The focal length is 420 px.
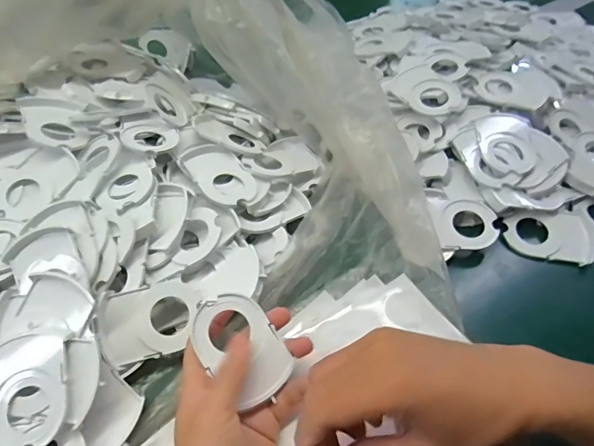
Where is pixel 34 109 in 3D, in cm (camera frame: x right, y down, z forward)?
(-25.6, -11.1, 40.4)

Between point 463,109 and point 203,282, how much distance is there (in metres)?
0.340

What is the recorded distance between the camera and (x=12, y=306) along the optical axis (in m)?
0.311

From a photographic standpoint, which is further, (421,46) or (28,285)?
(421,46)

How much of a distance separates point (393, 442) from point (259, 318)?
0.399ft

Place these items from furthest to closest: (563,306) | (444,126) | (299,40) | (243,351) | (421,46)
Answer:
(421,46)
(444,126)
(299,40)
(563,306)
(243,351)

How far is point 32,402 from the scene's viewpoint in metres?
0.287

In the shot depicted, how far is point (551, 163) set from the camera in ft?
1.411

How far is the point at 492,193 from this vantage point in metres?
0.417

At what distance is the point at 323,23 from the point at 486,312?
1.080 feet

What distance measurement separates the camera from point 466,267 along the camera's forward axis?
408 millimetres

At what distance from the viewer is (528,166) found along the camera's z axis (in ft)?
1.381

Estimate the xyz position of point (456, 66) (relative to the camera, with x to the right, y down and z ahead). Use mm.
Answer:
(183, -180, 490)

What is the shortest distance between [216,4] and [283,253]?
0.809ft

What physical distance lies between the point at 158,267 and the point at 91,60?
0.283 metres

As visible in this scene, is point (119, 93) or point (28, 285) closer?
point (28, 285)

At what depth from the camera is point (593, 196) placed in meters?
0.434

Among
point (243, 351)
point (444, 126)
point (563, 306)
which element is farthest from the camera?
point (444, 126)

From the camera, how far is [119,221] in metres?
0.348

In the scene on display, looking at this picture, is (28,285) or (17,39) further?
(17,39)

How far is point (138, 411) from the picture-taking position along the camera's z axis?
302 mm

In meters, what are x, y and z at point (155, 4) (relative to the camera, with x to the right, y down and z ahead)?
(-0.149, -0.230, 0.438)

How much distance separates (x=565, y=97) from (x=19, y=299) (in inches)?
22.80
